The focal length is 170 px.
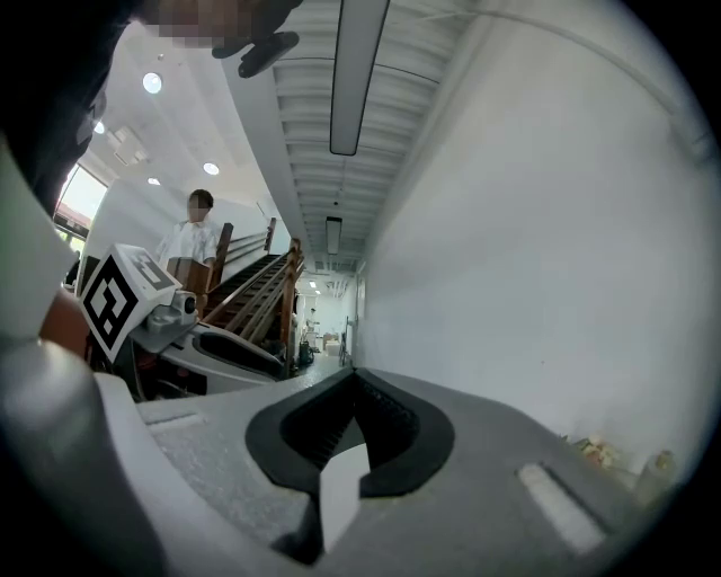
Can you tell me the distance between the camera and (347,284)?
3.975 m

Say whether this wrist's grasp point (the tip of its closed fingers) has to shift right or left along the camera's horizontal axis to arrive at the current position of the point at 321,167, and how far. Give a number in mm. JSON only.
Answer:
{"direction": "left", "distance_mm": 327}

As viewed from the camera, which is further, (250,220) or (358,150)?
(250,220)

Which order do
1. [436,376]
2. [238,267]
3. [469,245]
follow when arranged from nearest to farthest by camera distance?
[469,245], [436,376], [238,267]

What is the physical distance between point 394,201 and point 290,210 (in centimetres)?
131.4

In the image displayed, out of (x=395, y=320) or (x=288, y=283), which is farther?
(x=288, y=283)

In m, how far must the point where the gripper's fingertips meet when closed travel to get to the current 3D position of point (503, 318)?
0.584

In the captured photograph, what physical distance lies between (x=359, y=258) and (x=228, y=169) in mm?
3182

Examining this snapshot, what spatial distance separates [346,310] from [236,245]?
2947 millimetres

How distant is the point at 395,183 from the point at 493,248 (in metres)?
1.455

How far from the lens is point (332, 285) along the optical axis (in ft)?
12.953

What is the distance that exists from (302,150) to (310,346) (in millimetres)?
3619

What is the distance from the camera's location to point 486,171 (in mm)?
476

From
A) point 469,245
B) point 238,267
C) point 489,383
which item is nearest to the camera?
point 489,383

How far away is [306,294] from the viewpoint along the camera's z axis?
3.875 m

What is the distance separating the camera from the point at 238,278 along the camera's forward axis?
3171 millimetres

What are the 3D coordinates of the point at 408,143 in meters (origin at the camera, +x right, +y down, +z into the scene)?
(0.484, -1.262, 1.186)

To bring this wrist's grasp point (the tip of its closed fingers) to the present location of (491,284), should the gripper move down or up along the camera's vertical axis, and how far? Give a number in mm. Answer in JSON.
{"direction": "up", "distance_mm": 59}

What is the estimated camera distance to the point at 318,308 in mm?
3889

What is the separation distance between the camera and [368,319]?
2.498 metres

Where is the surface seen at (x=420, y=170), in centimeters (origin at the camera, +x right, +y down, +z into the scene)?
(48.5, -83.7, 103.0)

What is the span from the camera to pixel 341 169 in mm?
1560

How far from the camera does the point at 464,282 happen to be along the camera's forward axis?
63.0 centimetres

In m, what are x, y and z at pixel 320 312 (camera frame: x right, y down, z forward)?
(-0.780, 0.620, 3.893)

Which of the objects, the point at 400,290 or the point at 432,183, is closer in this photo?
the point at 432,183

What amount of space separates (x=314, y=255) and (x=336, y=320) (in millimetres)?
1612

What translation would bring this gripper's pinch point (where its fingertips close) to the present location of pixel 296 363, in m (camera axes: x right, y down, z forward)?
(-1.149, 1.519, 3.061)
